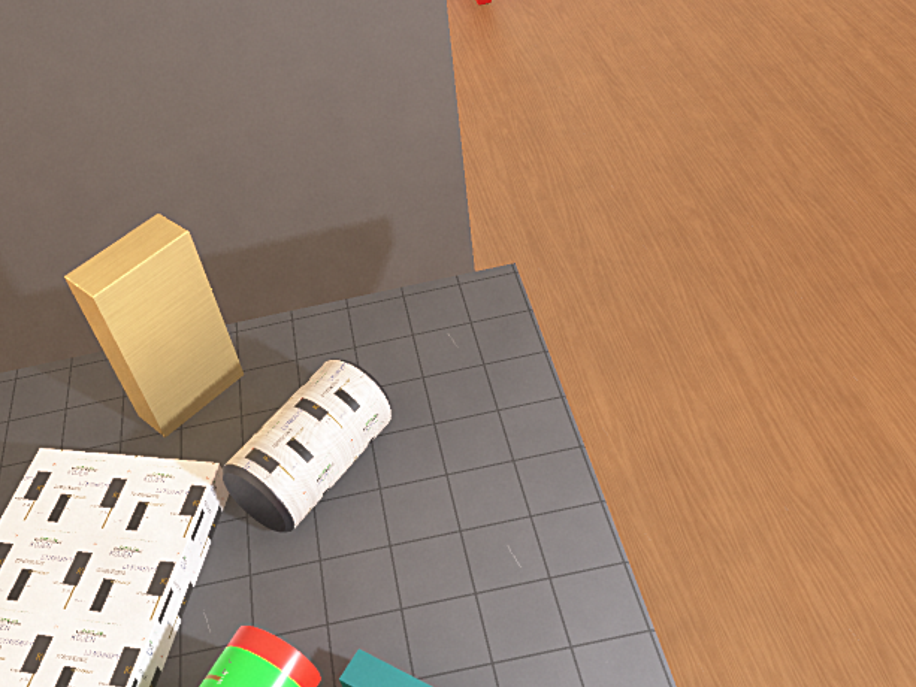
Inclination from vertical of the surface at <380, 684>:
90 deg
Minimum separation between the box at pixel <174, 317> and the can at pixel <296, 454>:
9 cm
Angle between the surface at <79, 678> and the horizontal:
0 deg
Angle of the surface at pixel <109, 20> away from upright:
0 deg
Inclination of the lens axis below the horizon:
46 deg
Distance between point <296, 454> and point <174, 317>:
15 cm
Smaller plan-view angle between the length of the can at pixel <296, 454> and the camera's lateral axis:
56 deg
